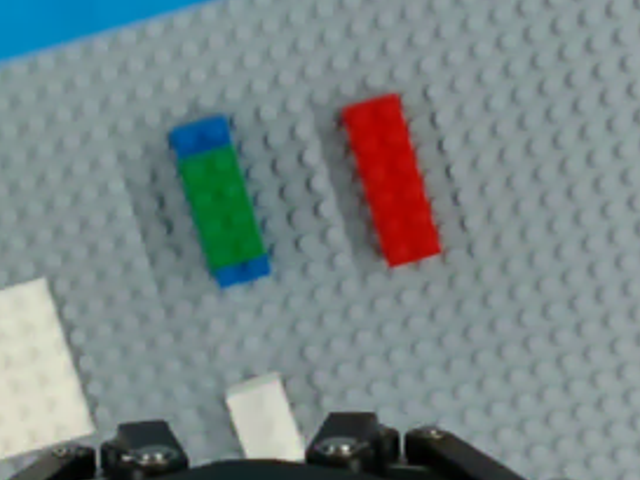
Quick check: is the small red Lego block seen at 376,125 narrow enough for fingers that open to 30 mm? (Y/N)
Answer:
Y
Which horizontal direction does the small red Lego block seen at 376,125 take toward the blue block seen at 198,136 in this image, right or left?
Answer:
left
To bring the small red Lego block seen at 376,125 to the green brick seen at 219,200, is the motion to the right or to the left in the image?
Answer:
left
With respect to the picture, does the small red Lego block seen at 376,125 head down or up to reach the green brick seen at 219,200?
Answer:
down
